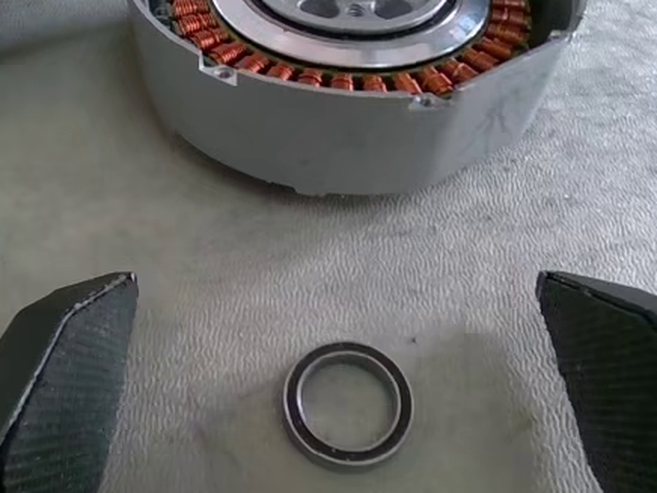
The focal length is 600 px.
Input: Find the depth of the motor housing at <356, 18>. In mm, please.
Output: 115 millimeters.
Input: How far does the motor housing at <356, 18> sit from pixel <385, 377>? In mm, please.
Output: 68 millimeters.
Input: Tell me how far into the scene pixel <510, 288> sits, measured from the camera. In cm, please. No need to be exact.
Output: 11 centimeters.
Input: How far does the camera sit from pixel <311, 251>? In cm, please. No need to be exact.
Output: 11 centimeters.
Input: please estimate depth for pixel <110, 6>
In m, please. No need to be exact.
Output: 0.15 meters.
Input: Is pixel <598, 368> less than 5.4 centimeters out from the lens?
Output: No.
